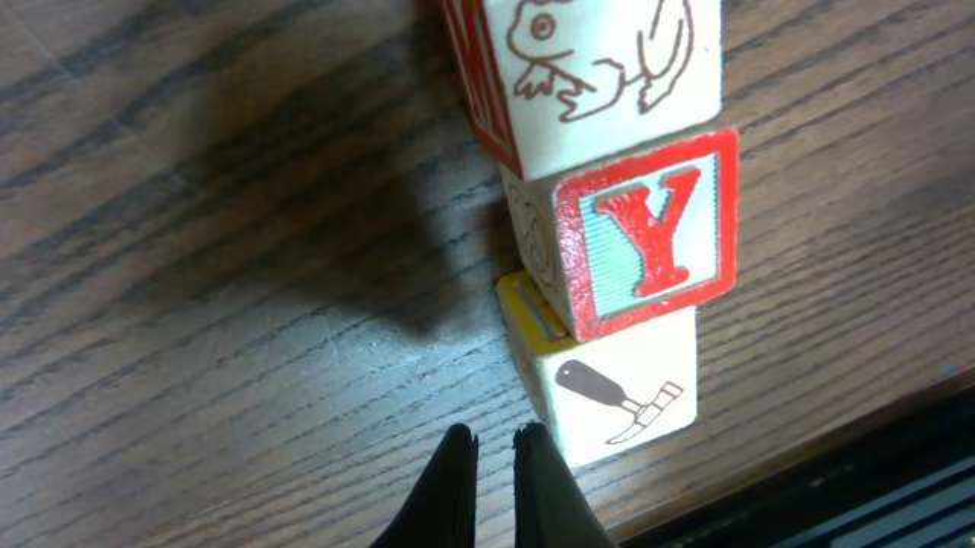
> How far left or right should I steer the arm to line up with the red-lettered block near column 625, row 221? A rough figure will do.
right by 0.02 metres
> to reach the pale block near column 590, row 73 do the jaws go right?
yes
